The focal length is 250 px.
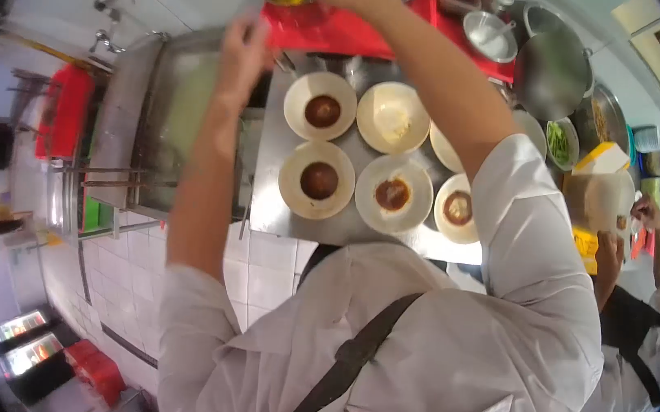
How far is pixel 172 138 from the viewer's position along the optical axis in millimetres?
602

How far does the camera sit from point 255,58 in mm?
273

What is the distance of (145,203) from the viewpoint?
24.74 inches

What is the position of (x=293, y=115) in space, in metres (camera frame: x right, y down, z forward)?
(-0.080, -0.194, 0.514)

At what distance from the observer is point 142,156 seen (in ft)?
1.998

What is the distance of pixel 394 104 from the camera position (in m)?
0.517

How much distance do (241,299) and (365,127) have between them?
145.3cm

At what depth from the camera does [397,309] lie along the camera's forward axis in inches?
9.25

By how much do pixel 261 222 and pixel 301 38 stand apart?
2.176ft

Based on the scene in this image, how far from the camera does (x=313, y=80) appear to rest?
1.664ft

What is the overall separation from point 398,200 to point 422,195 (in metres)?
0.055

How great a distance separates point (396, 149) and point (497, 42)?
33.0cm

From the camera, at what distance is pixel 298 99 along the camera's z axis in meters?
0.513

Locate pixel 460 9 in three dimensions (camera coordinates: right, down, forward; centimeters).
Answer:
(24.6, -37.1, 31.6)

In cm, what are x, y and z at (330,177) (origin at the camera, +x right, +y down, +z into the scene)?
(0.1, -6.2, 55.2)

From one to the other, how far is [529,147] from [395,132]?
358 mm

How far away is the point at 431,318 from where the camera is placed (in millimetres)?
192
